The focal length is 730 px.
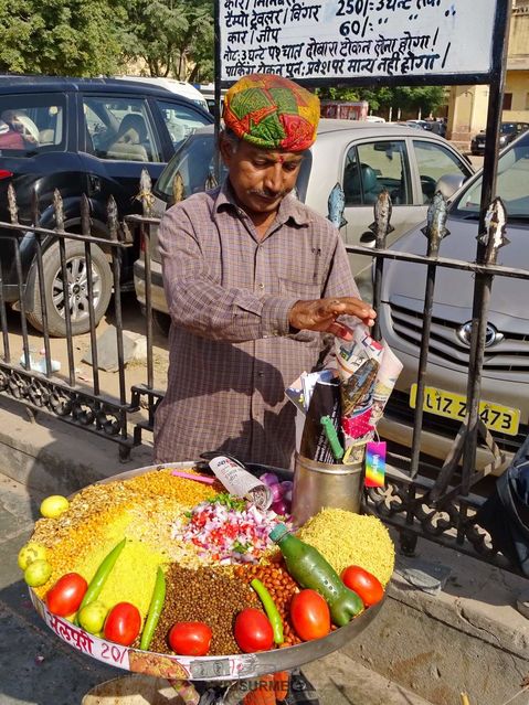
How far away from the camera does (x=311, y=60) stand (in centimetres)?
277

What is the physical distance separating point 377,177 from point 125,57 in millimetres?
30063

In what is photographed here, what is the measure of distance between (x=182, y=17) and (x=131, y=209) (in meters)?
28.2

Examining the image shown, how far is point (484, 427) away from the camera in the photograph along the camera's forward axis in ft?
8.48

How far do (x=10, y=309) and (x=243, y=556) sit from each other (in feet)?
18.4

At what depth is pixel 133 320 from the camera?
718 cm

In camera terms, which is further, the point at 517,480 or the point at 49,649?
the point at 49,649

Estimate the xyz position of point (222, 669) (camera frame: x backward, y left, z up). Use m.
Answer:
(-1.51, 0.09, -0.65)

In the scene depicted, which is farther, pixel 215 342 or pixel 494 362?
pixel 494 362

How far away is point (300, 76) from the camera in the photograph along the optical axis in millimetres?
2816

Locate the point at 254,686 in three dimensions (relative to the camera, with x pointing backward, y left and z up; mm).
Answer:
(-1910, 26, -871)

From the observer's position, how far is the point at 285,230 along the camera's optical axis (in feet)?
7.09

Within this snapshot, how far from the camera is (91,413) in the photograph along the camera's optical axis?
12.6 feet

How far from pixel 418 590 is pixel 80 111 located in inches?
209

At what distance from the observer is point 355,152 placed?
18.9 feet

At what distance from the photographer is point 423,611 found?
8.57 feet

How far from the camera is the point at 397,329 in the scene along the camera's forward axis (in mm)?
3861

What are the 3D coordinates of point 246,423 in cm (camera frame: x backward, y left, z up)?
(-227, 5, -22)

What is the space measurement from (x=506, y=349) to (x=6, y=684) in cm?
252

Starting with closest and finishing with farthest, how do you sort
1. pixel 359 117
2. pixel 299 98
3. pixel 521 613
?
pixel 299 98 → pixel 521 613 → pixel 359 117

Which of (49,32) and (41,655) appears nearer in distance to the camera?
(41,655)

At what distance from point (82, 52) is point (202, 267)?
780 inches

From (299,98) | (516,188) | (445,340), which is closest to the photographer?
(299,98)
